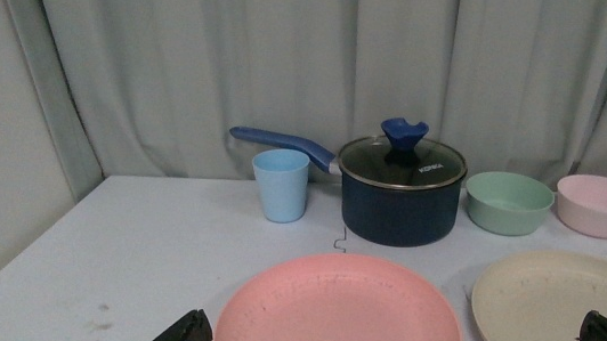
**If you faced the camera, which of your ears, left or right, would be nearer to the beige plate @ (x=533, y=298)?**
left

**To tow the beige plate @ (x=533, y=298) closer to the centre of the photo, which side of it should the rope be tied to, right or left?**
left

